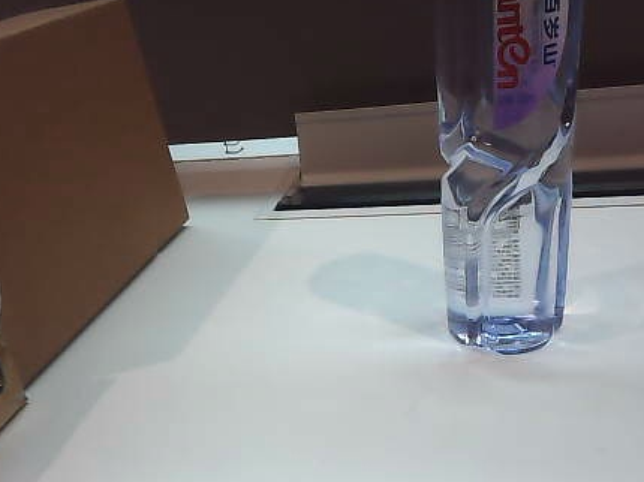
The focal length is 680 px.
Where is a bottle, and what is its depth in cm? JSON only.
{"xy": [508, 39], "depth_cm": 27.5}
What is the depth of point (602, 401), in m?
0.32
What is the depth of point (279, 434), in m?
0.33
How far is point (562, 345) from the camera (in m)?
0.36
